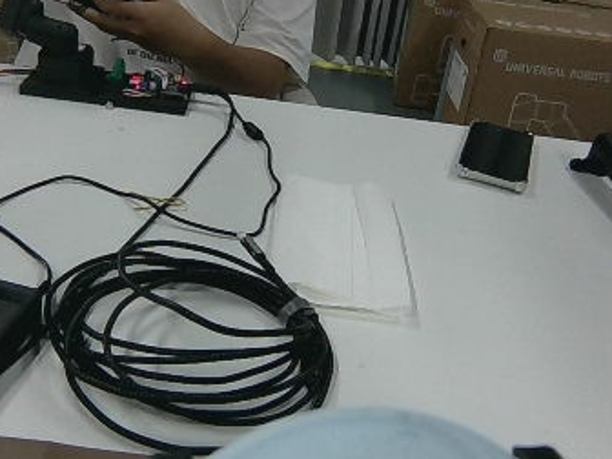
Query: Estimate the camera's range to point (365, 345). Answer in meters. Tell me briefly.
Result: In camera coordinates, point (365, 345) has a depth of 0.675 meters.
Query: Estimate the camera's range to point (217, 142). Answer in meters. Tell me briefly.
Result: In camera coordinates, point (217, 142) has a depth of 0.946 meters.
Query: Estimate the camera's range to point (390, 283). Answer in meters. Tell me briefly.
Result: In camera coordinates, point (390, 283) has a depth of 0.748 meters.
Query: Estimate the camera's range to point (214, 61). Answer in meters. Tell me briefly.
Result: In camera coordinates, point (214, 61) has a depth of 1.254 meters.
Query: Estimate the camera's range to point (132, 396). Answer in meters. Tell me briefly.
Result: In camera coordinates, point (132, 396) has a depth of 0.575 meters.
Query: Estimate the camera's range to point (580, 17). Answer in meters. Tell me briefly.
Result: In camera coordinates, point (580, 17) has a depth of 2.712 meters.
